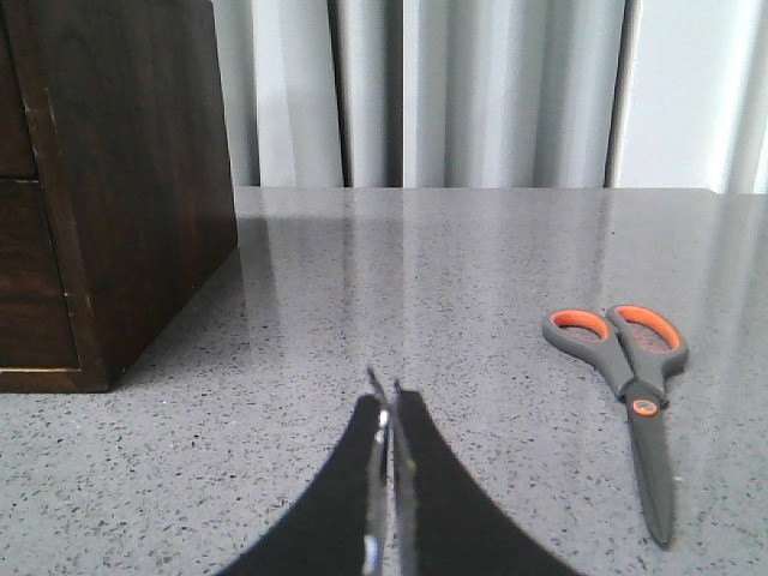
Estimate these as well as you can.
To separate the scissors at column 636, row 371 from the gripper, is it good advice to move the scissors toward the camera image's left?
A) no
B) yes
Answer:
A
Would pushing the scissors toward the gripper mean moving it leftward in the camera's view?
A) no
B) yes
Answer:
B
